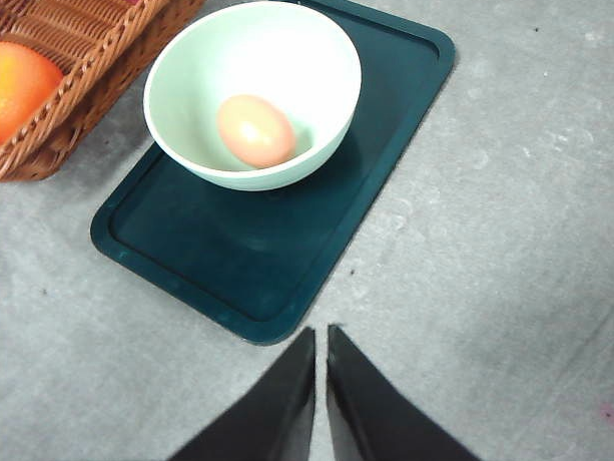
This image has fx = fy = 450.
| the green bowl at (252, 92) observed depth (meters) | 0.335 |
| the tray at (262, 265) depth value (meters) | 0.294 |
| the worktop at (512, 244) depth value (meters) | 0.282 |
